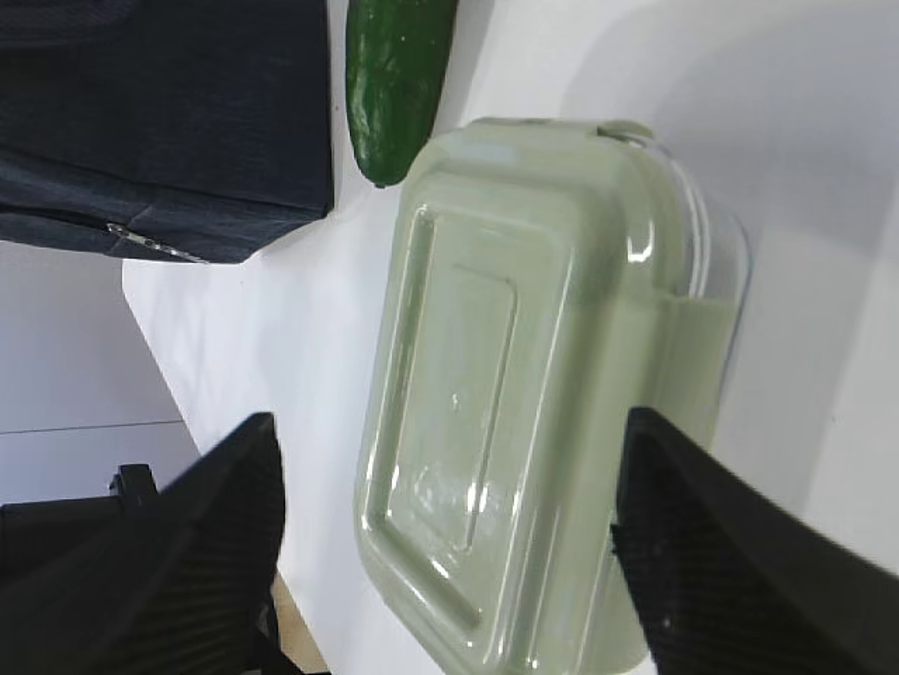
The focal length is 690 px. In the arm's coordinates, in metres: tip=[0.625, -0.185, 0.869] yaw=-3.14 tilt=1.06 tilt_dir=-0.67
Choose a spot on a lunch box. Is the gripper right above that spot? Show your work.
Lunch box: pixel (520, 381)
Going straight down, the gripper lands at: (757, 441)
Offset right in the picture ~ -0.021 m
Offset up in the picture ~ 0.015 m
Picture right, in the arm's axes = (cos(yaw), sin(yaw)) = (cos(-3.14), sin(-3.14)) = (-1.000, -0.002)
Picture up, in the arm's axes = (-sin(yaw), cos(yaw)) = (0.002, -1.000)
Move = offset right * picture right + offset up * picture up = -0.021 * (-1.000, -0.002) + 0.015 * (0.002, -1.000) = (0.021, -0.015) m
Target = tip + move = (0.625, -0.185) + (0.021, -0.015) = (0.646, -0.200) m
Distance to move = sqrt(0.021**2 + (-0.015)**2) = 0.026 m
Lined up (within 0.02 m)? 0.026 >= 0.02, so no
